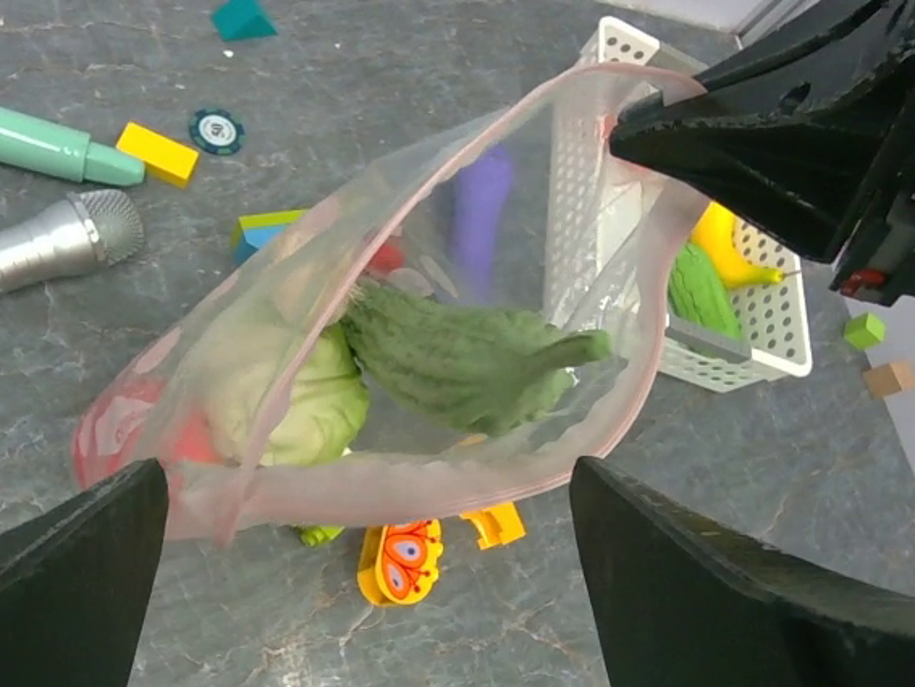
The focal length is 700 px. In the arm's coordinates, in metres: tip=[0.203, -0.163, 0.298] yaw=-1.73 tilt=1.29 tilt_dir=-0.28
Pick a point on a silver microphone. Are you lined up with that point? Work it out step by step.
Silver microphone: pixel (83, 235)
Going straight down, the gripper lands at: (182, 602)
Gap right in the picture ~ -0.081 m
Gap up in the picture ~ 0.198 m
Picture right, in the arm's axes = (cos(yaw), sin(yaw)) = (cos(-1.73), sin(-1.73)) = (-0.159, -0.987)
Picture up, in the arm's axes = (-sin(yaw), cos(yaw)) = (0.987, -0.159)
Move = gap right * picture right + gap up * picture up = -0.081 * (-0.159, -0.987) + 0.198 * (0.987, -0.159) = (0.208, 0.048) m
Goal = tip + move = (0.203, -0.163) + (0.208, 0.048) = (0.411, -0.115) m
Length of the move = sqrt(0.208**2 + 0.048**2) = 0.213 m
Lined up (within 0.02 m)? 0.213 >= 0.02, so no
